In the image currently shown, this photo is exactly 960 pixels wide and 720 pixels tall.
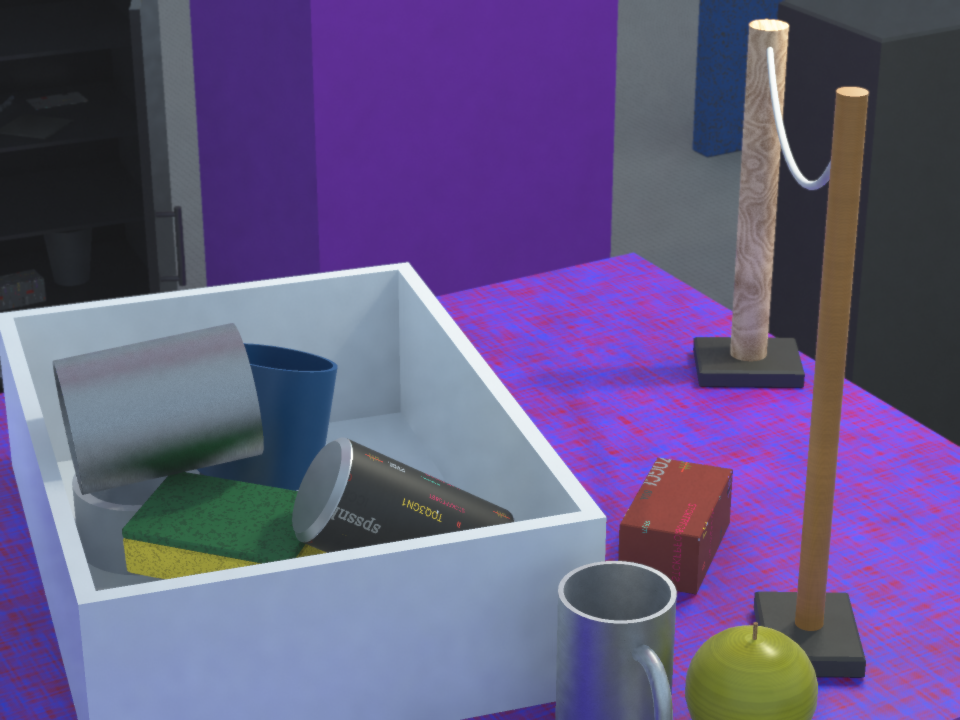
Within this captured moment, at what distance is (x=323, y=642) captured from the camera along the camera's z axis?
114.1 centimetres

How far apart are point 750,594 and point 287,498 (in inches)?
12.17

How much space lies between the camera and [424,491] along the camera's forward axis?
3.916 feet

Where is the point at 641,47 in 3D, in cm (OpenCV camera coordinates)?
(39.3, -76.0, 496.7)

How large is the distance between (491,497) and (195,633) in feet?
0.952

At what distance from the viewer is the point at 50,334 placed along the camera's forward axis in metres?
1.433

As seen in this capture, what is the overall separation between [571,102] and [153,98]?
663 millimetres

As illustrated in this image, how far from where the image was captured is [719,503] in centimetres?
135.0

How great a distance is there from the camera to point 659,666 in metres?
1.088

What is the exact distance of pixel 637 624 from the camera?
1099 millimetres

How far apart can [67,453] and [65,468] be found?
1.3cm

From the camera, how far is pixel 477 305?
173.8cm

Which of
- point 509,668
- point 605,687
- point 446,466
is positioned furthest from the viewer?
point 446,466

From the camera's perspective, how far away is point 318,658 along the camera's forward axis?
114.4 cm

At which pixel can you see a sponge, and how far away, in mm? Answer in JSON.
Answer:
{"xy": [211, 527], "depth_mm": 1214}

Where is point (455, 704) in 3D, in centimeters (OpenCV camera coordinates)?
(-1.4, 20.0, 118.7)

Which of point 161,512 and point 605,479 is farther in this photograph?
point 605,479

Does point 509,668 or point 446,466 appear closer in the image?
point 509,668
